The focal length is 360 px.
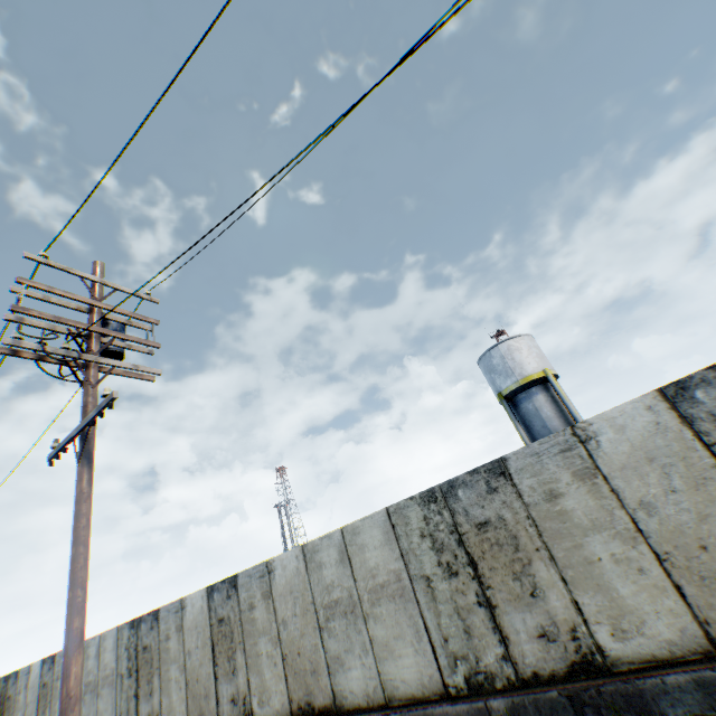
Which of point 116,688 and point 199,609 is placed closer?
point 199,609

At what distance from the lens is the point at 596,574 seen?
4988mm

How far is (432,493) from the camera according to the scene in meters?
6.62

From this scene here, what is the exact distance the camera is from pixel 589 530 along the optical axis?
5156 millimetres

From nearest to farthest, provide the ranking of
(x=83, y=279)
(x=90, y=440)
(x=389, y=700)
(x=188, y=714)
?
(x=90, y=440) < (x=389, y=700) < (x=83, y=279) < (x=188, y=714)

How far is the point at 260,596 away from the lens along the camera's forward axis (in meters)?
8.41

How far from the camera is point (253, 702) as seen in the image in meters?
7.80

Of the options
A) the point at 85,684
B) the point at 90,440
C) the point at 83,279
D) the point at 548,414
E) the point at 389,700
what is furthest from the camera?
the point at 548,414

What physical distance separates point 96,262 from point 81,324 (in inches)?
72.6

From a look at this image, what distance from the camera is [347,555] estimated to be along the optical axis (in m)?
7.34

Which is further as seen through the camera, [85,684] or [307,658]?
[85,684]

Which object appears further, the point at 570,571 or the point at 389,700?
the point at 389,700

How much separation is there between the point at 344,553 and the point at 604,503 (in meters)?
4.85

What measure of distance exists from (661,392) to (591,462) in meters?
1.38

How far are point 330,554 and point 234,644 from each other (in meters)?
3.68

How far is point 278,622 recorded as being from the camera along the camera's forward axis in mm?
7938

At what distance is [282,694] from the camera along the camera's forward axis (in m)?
7.43

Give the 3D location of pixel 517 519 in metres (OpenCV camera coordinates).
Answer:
(2.55, 2.58, 5.72)

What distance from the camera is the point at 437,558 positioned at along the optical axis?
20.6 ft

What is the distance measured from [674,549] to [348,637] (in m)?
5.63

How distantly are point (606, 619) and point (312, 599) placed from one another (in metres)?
5.35

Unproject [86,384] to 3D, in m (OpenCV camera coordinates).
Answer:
(-4.62, 0.45, 6.10)

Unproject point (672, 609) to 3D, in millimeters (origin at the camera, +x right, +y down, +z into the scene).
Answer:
(3945, 3146, 4484)
